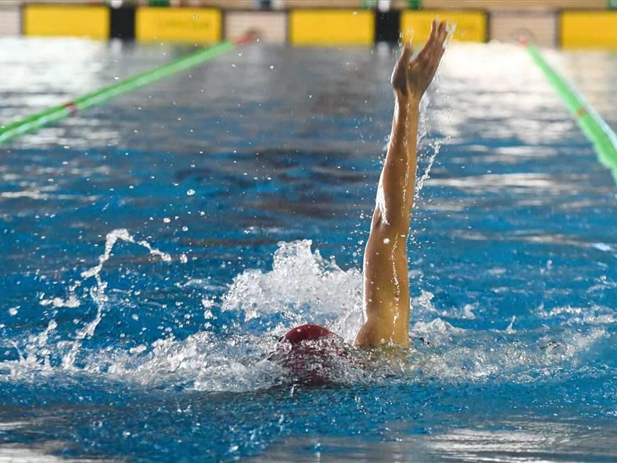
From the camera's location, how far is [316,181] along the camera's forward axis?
980 centimetres

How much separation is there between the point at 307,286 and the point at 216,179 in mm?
3161

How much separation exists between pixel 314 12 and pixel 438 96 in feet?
52.6

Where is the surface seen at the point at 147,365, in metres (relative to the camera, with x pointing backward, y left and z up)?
(-5.22, 0.39, -0.33)

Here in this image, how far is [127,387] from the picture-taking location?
486 centimetres

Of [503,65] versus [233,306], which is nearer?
[233,306]

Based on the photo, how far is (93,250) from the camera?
24.7 ft

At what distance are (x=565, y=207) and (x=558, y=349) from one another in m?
3.57

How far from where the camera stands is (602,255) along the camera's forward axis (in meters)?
7.70

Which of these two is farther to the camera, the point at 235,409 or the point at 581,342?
the point at 581,342

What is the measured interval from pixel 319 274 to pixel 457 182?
3.20 meters

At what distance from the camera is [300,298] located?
655 cm

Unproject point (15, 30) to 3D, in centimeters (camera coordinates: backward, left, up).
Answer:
(-3251, 443, 304)

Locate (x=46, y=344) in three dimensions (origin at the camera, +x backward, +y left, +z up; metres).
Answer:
(-5.62, 0.68, -0.30)

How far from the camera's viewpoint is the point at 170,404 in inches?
182

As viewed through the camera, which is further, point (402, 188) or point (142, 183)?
point (142, 183)

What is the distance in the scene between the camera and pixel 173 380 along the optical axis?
493cm

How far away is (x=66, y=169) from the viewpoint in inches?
406

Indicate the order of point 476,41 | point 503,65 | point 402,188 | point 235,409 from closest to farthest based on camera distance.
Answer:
point 235,409
point 402,188
point 503,65
point 476,41

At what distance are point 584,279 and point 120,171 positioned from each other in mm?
3586

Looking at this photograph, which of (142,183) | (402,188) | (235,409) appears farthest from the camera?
(142,183)

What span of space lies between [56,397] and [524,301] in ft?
7.50

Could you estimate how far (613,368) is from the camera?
17.4ft
